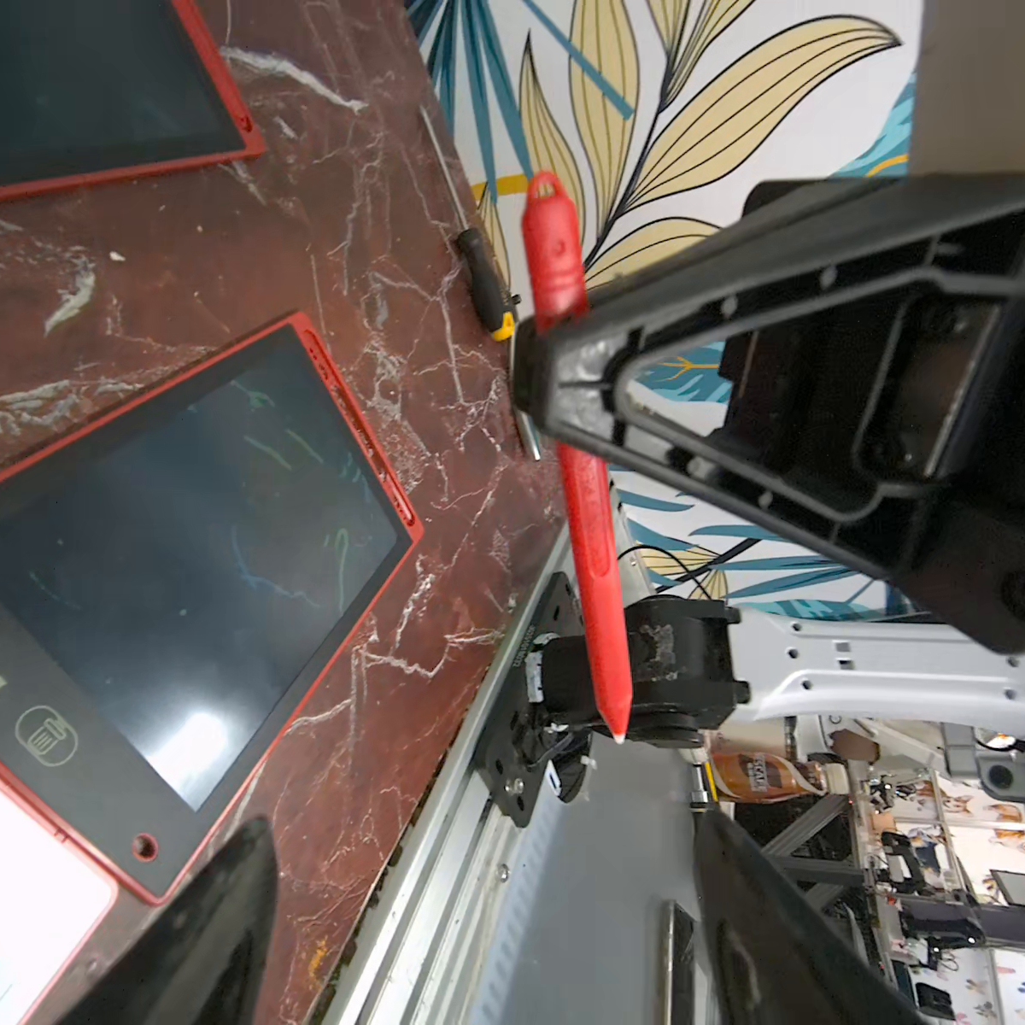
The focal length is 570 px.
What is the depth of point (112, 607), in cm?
21.1
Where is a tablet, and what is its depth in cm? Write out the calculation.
Location: (119, 610)
Edges: (54, 443), (241, 784)
Span in pixels = sqrt((241 - 54)^2 + (784 - 443)^2) = 389 px
Physical span: about 14.4 cm
Depth = focal length * physical span / span in pixels = 570 * 14.4 / 389 = 21.1 cm
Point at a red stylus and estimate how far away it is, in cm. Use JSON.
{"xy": [551, 232], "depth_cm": 8.6}
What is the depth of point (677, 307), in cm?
8.9
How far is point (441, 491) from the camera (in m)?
0.406
